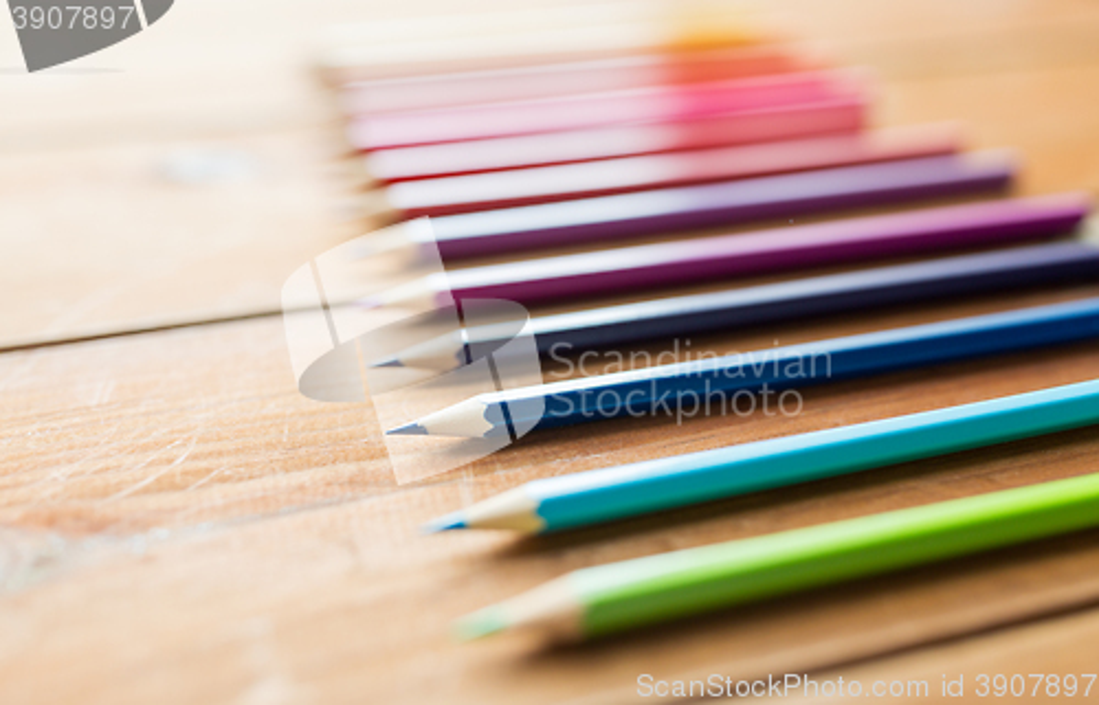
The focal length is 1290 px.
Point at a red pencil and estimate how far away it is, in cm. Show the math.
Location: (662, 170)
Edges: (385, 200), (957, 139)
Size in pixels = √((957 − 385)² + (200 − 139)²) = 575 px
Actual size ≈ 15.2 cm
Distance = focal length × actual size ÷ size in pixels = 1290 × 15.2 ÷ 575 = 34.1 cm
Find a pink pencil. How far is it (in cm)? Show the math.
Location: (752, 253)
Edges: (370, 299), (1089, 200)
Size in pixels = √((1089 − 370)² + (299 − 200)²) = 726 px
Actual size ≈ 17.7 cm
Distance = focal length × actual size ÷ size in pixels = 1290 × 17.7 ÷ 726 = 31.5 cm
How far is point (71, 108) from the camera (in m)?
0.39
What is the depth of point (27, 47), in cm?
42.4
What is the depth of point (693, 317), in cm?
29.4
